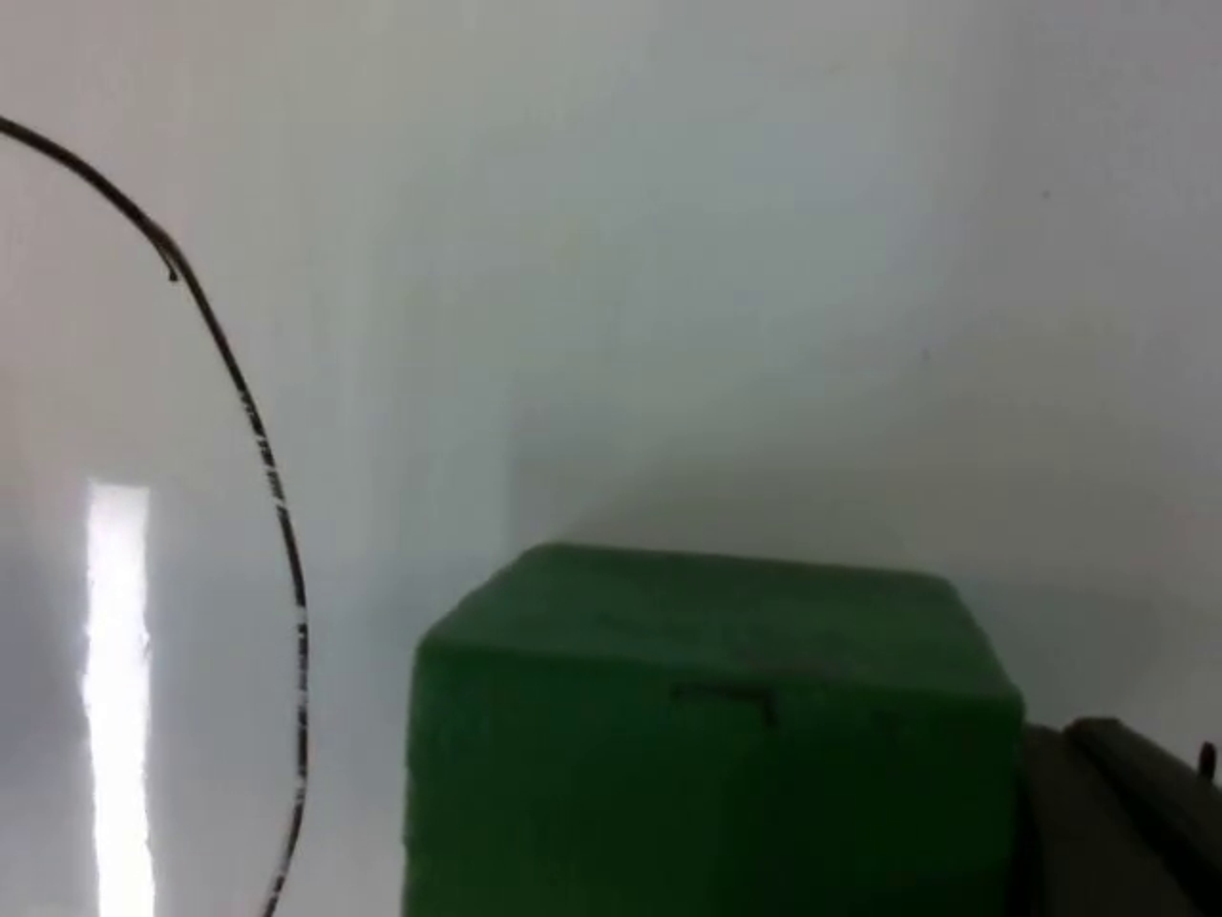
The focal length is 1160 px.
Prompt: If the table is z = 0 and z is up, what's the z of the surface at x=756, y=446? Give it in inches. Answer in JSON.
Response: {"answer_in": 0.0}

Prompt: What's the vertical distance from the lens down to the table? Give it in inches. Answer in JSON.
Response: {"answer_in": 5.5}

